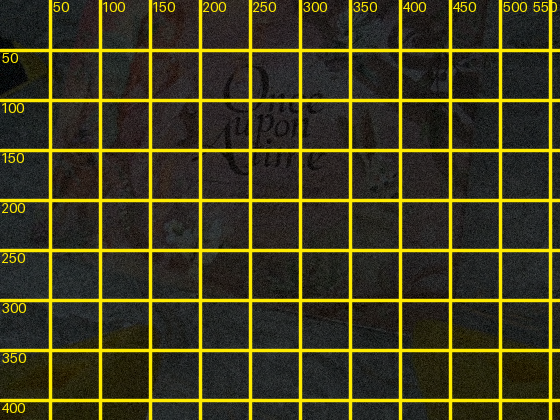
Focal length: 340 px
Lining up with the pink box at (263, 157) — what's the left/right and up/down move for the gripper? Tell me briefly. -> Approximately 0.9 cm left and 2.2 cm up.
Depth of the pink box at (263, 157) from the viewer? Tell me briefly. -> Somewhere near 17.2 cm.
